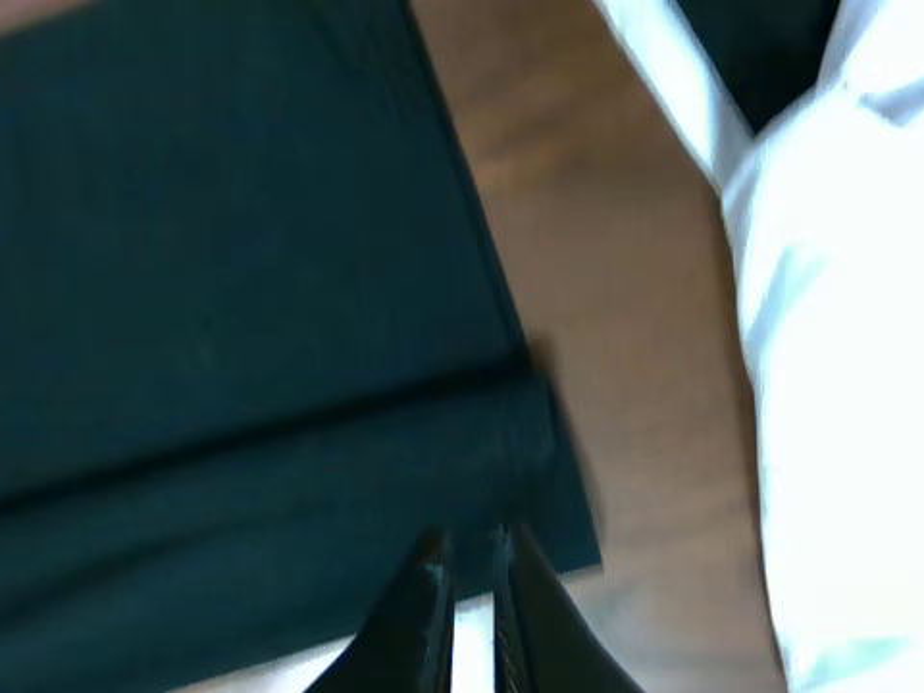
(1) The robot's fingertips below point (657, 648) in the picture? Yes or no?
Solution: no
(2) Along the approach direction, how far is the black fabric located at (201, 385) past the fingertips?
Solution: 16.6 centimeters
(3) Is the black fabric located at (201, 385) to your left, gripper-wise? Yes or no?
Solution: yes
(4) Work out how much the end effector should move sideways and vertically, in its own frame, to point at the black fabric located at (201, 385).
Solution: 11.9 centimeters to the left, then 5.8 centimeters down
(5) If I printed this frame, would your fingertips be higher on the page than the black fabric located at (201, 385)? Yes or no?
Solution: no
